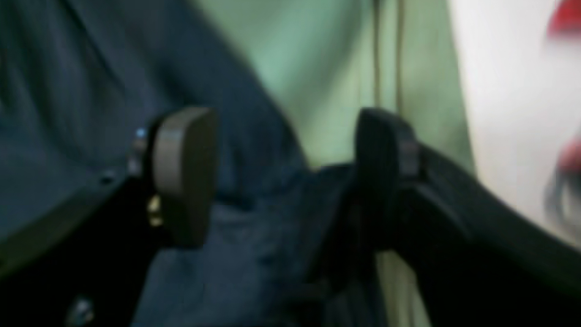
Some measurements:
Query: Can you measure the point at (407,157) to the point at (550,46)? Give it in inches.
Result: 7.0
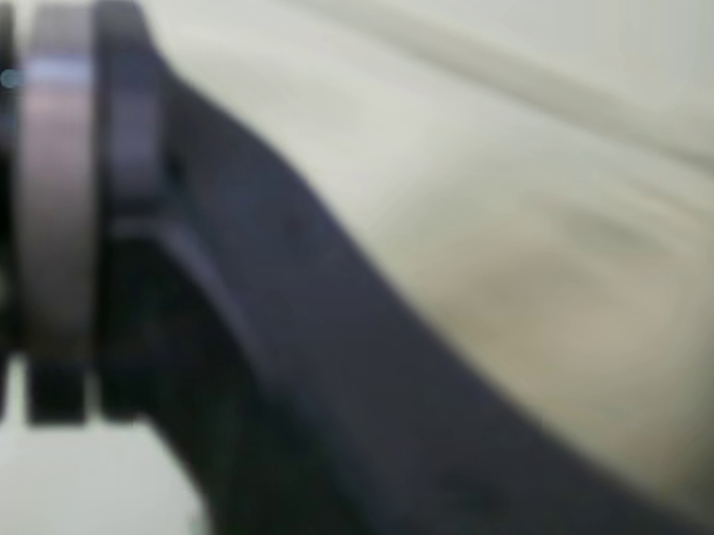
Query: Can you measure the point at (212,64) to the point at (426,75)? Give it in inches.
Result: 2.2
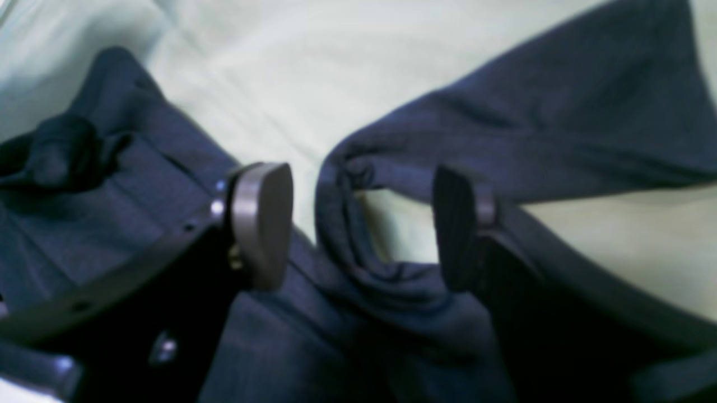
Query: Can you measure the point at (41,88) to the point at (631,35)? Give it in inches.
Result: 14.5
